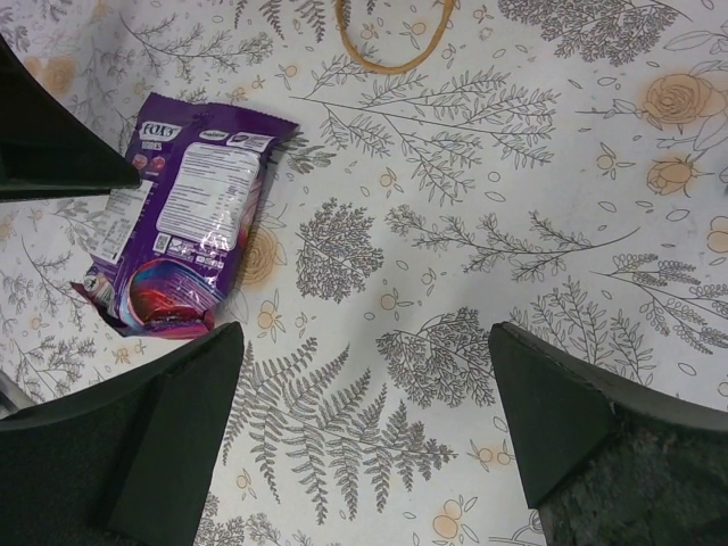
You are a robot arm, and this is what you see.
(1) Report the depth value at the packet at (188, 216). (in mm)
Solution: Looks like 273 mm.
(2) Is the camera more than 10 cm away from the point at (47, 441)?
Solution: No.
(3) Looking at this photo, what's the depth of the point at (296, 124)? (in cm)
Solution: Roughly 28.7 cm.
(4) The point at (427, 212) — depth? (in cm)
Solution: It's 25.5 cm away.
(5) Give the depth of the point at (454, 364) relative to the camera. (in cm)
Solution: Maybe 24.0 cm.
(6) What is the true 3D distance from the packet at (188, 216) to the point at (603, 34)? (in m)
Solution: The distance is about 0.256 m.
